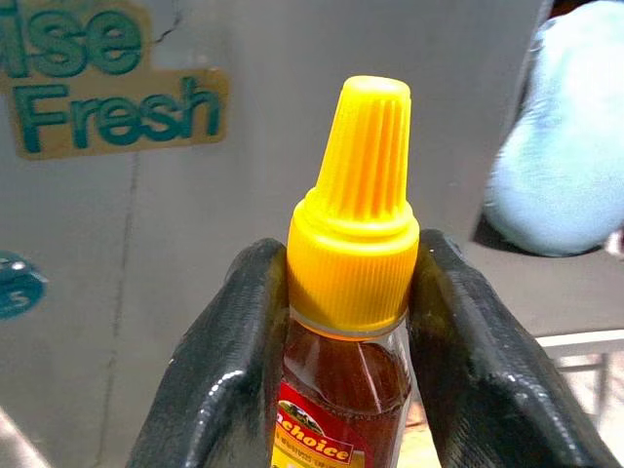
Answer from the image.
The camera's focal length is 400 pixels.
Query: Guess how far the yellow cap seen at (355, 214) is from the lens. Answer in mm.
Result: It's roughly 73 mm from the lens.
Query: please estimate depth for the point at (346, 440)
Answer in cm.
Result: Close to 9.3 cm.
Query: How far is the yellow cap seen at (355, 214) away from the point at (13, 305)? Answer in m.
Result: That's roughly 0.275 m.
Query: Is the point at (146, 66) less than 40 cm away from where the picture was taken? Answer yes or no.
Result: yes
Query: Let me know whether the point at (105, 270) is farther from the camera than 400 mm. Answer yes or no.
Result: no
